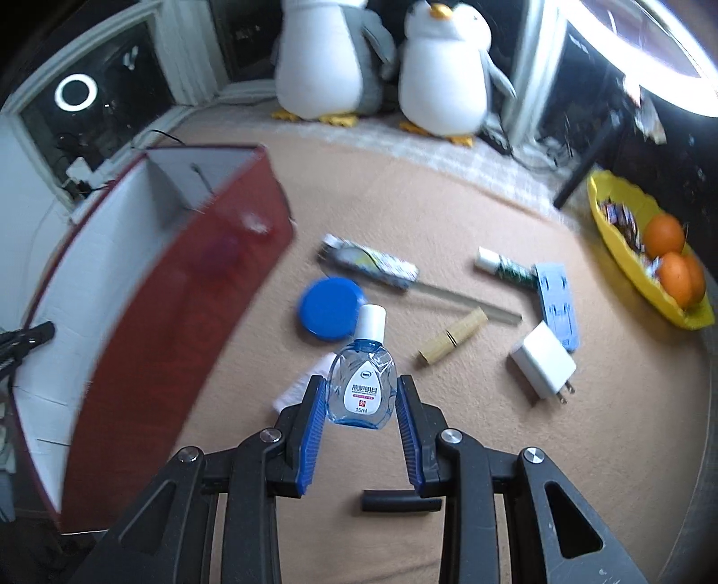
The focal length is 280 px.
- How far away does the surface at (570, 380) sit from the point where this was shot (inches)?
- approximately 7.1 in
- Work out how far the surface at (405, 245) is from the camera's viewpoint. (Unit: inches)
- approximately 9.4 in
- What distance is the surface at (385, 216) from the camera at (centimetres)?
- approximately 25.5 cm
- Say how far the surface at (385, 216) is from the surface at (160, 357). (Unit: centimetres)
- approximately 22.3 cm
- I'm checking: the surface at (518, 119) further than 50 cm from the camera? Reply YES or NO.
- NO
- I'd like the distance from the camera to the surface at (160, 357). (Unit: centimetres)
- approximately 13.4 cm
